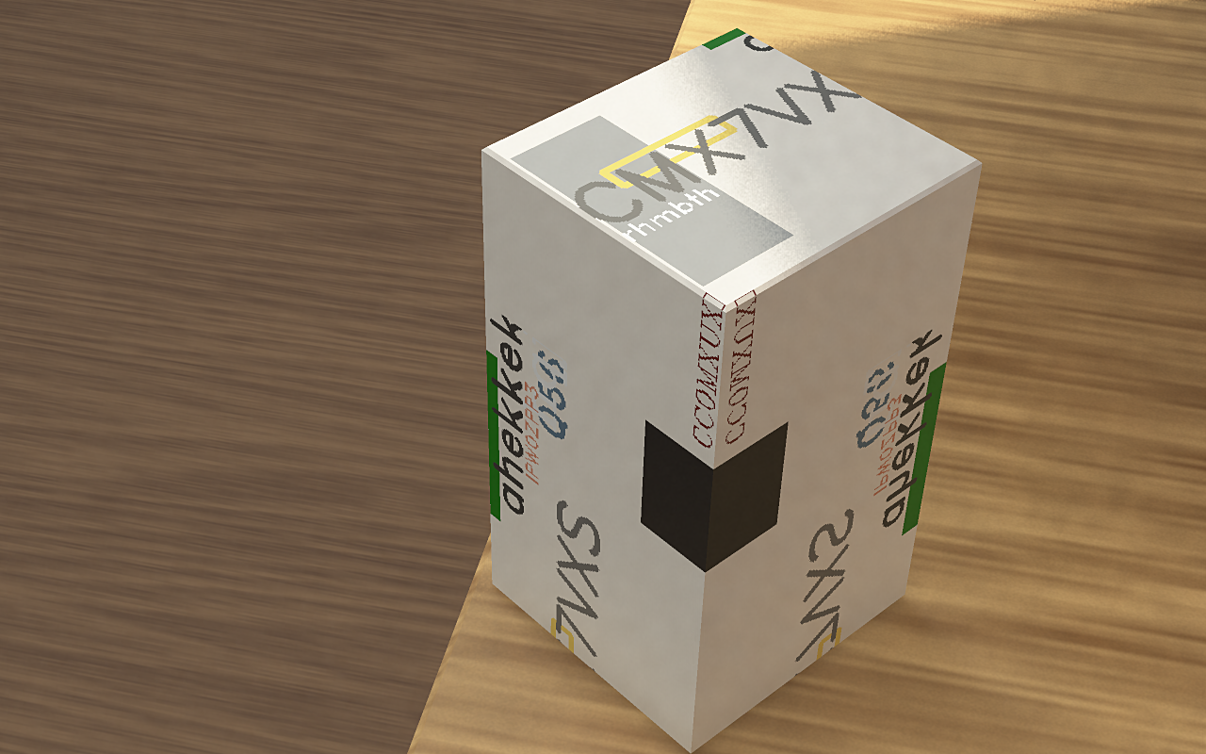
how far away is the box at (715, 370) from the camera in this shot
34.8 cm
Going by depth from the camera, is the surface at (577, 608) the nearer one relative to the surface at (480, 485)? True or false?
True
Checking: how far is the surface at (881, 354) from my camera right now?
38.7 cm
